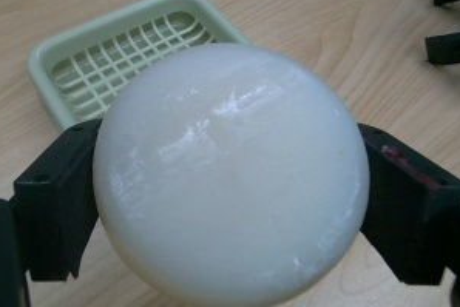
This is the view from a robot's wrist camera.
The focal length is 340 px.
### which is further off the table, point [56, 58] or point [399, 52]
point [56, 58]

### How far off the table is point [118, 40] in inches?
0.7

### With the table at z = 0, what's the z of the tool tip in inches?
3.3

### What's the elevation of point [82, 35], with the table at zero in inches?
1.2

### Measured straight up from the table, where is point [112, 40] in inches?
0.8

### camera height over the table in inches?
7.2

